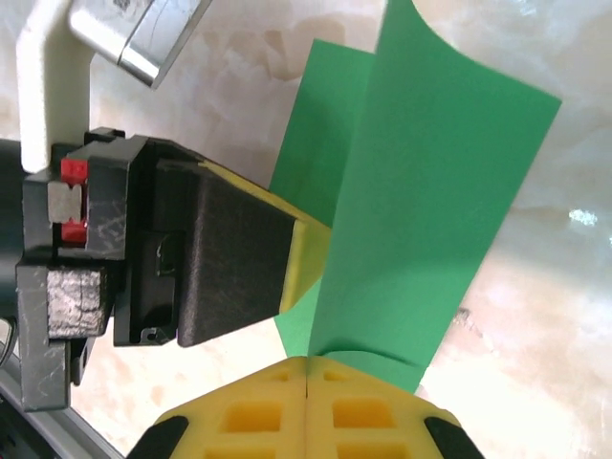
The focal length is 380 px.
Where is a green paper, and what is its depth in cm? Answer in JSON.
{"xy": [451, 131], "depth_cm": 13.1}
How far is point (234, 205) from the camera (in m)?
0.11
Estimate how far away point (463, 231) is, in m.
0.14
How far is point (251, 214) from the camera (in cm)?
11.7
